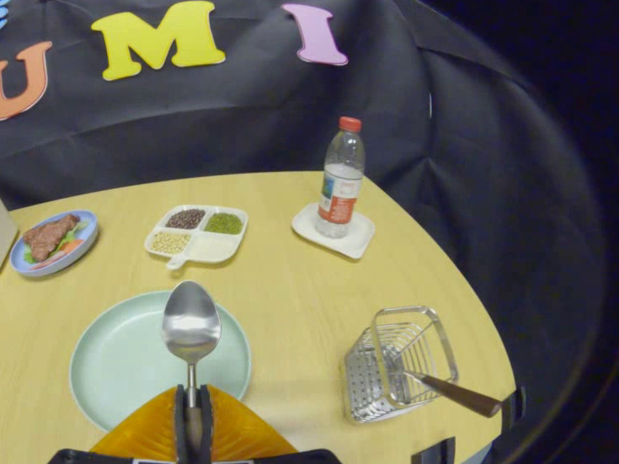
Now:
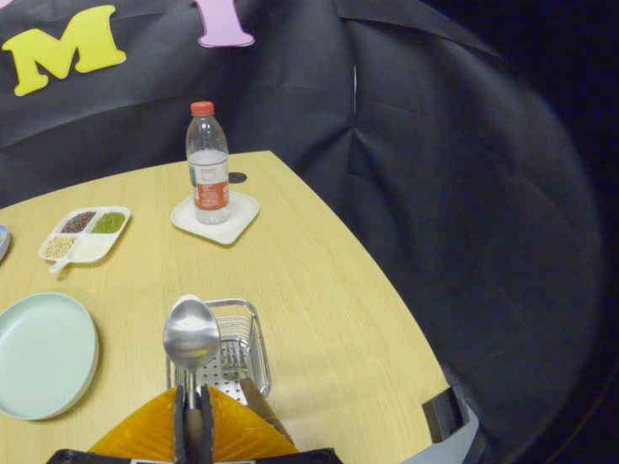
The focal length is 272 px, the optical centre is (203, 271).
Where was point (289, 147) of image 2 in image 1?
[371, 170]
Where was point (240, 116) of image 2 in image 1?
[330, 134]
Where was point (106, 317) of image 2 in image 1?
[240, 321]
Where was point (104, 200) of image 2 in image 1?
[207, 199]
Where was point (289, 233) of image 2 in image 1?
[399, 254]
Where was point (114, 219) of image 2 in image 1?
[230, 220]
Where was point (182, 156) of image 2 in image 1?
[272, 166]
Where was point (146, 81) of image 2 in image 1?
[244, 85]
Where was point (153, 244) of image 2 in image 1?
[278, 251]
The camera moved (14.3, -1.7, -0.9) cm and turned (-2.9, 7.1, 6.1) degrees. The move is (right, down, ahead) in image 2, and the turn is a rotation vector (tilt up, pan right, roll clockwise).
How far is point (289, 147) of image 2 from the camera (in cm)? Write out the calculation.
In image 1: (371, 170)
Lens distortion: too large to triangulate
Depth ≈ 77.1 cm
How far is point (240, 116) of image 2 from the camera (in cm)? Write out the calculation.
In image 1: (330, 134)
Lens distortion: too large to triangulate
Depth ≈ 70.1 cm
